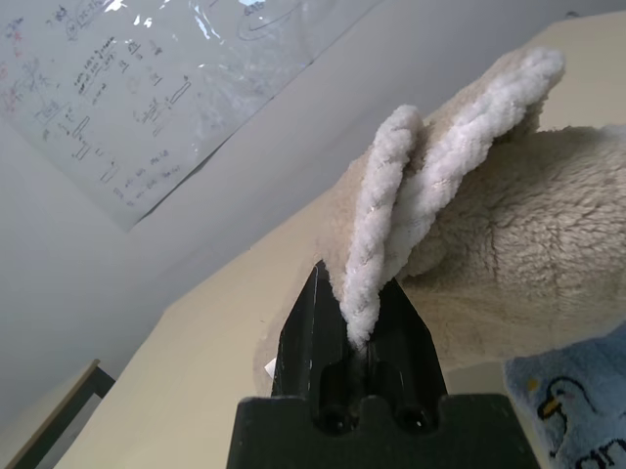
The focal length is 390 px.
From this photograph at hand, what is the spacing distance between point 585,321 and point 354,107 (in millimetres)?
1129

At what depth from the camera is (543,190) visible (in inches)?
4.42

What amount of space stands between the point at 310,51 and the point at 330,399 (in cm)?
117.8

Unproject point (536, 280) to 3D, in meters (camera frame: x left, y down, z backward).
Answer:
(-0.067, 0.013, -0.113)

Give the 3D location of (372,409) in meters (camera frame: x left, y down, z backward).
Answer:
(-0.011, 0.030, -0.066)

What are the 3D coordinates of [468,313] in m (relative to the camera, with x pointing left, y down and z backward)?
(-0.053, 0.026, -0.129)

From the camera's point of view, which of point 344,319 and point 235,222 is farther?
point 235,222

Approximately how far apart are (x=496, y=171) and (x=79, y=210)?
1569 mm

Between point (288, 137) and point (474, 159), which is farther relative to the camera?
point (288, 137)

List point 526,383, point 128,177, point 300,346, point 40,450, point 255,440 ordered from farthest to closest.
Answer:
point 128,177, point 40,450, point 526,383, point 300,346, point 255,440

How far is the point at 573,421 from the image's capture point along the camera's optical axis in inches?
6.07

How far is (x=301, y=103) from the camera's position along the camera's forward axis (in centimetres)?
117.6

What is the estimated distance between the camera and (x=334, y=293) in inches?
3.94

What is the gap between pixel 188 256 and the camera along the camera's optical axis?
1462 millimetres

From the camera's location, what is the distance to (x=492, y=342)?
133mm

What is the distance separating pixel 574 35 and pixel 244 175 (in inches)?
36.92

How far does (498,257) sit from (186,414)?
0.495 m

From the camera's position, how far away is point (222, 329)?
0.671 meters

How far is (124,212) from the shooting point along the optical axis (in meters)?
1.397

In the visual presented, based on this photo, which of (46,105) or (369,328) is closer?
(369,328)

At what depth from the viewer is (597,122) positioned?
40.4 cm

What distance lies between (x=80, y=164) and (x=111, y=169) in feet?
0.354

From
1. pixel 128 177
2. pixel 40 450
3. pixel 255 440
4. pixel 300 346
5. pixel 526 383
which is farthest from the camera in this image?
pixel 128 177
